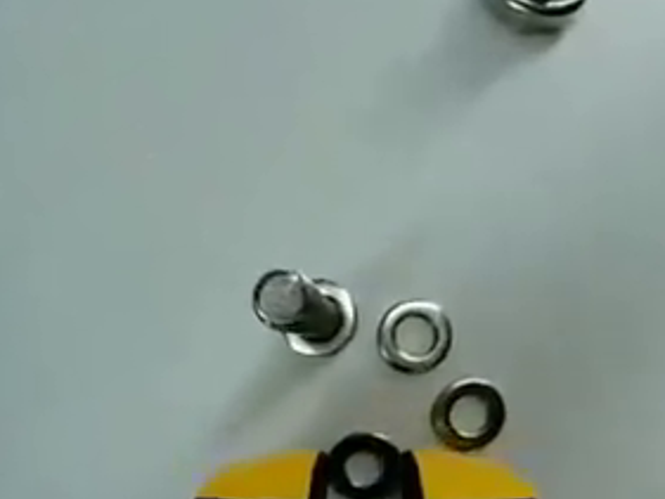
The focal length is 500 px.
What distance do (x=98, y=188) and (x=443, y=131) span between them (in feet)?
0.345

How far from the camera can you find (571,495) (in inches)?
4.54

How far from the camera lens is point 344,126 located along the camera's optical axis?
13.9 centimetres

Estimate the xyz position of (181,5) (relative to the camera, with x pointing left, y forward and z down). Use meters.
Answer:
(0.053, 0.153, -0.084)

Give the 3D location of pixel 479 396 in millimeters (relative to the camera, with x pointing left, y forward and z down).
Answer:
(-38, 123, 38)

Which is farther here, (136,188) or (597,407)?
(136,188)

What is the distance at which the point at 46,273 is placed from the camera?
138 mm

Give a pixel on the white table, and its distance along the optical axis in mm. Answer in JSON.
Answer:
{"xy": [41, 128], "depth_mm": 148}

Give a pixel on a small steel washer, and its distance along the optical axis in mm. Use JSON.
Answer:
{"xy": [365, 469], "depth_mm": 123}

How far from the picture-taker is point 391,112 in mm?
139

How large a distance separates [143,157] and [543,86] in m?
0.124

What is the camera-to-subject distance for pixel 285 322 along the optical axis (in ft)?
0.271

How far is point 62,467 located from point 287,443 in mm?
73

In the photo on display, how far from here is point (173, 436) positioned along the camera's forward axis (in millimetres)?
127

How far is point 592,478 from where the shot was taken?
0.379ft

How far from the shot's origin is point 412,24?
0.144 metres

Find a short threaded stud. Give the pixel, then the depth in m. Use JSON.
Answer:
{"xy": [301, 306], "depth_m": 0.077}

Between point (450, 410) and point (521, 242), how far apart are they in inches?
1.93
